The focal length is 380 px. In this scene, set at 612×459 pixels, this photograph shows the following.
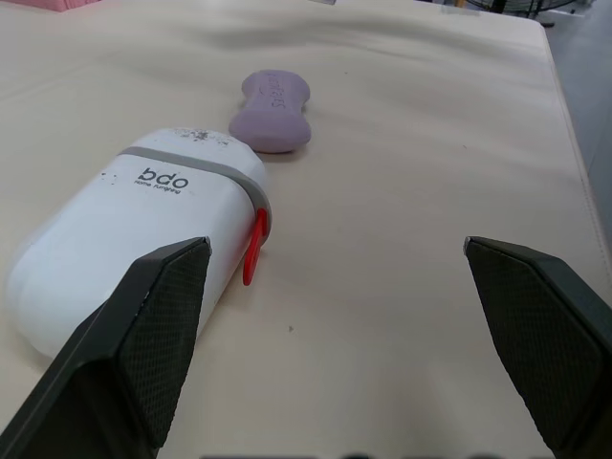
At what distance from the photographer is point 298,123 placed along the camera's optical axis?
0.22 meters

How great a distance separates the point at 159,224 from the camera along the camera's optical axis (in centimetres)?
12.2

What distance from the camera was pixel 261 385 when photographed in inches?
4.38

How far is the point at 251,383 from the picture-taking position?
0.11 metres

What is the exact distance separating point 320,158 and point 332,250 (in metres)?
0.08

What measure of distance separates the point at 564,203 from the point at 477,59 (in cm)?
23.9

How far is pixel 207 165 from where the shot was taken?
14.3 centimetres

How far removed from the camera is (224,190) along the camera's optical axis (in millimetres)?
136

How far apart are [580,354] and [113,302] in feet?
0.26

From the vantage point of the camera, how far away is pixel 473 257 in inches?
3.85

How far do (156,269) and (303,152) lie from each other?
160mm

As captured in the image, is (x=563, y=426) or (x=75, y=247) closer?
(x=563, y=426)

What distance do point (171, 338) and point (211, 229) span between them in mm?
55

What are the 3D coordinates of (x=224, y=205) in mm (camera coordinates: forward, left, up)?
(132, 30, 8)

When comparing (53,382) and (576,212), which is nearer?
(53,382)

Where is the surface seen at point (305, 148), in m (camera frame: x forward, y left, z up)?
(0.225, 0.002, 0.047)

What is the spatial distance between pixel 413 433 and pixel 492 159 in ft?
0.60

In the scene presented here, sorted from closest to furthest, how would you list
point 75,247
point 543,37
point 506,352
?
1. point 506,352
2. point 75,247
3. point 543,37

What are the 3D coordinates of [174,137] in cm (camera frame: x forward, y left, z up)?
(15.8, 5.7, 3.8)

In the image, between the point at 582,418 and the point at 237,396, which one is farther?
the point at 237,396

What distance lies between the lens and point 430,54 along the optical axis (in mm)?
380

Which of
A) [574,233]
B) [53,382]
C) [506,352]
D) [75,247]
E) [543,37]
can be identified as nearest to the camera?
[53,382]

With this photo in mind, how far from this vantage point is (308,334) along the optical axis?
12.6 cm
